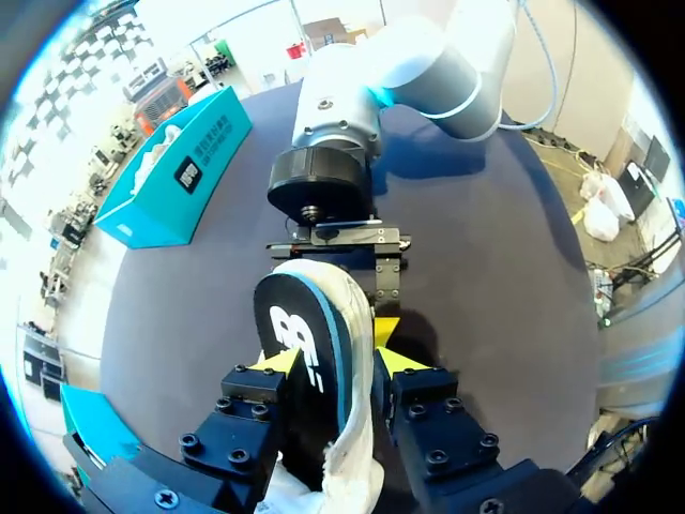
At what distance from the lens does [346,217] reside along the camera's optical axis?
17.7cm

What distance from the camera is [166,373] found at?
0.24m

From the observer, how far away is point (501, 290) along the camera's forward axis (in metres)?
0.20

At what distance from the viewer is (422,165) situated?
0.995 ft

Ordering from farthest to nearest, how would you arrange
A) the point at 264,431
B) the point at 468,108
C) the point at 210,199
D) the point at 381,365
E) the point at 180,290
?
the point at 210,199 → the point at 180,290 → the point at 468,108 → the point at 381,365 → the point at 264,431

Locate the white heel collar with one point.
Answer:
(358, 429)

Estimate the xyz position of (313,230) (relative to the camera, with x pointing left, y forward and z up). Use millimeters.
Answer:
(23, 191, 27)

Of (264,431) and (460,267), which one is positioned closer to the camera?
(264,431)

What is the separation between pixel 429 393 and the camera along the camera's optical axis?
68 millimetres

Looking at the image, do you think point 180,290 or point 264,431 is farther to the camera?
point 180,290

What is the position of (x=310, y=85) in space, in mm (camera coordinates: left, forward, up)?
(33, 194, 197)

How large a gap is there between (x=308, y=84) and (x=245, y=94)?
4140 millimetres

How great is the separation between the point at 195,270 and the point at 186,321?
0.08 metres

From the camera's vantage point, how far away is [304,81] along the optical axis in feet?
0.68

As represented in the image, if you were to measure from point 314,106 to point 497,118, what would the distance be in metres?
0.21

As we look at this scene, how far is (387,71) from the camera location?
0.16 meters

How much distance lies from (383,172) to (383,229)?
0.17 meters

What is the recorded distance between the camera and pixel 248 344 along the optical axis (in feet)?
0.79
